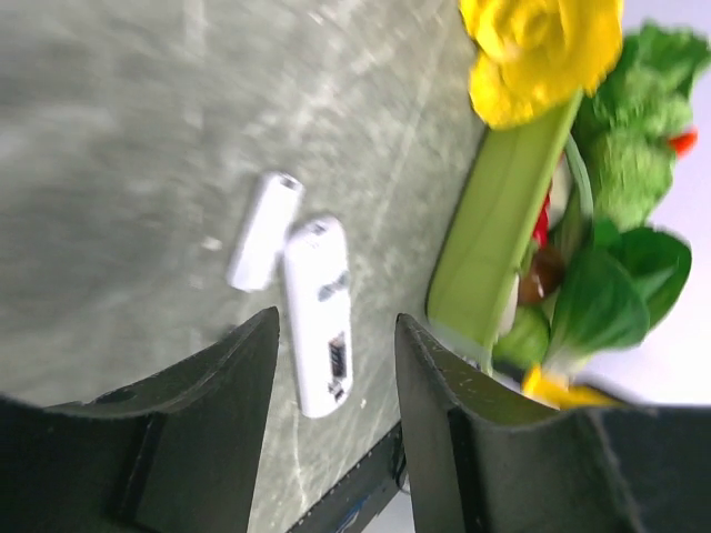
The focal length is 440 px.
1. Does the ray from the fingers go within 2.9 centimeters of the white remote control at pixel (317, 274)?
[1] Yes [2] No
2
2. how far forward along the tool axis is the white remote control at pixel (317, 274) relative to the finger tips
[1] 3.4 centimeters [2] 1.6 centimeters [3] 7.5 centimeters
3
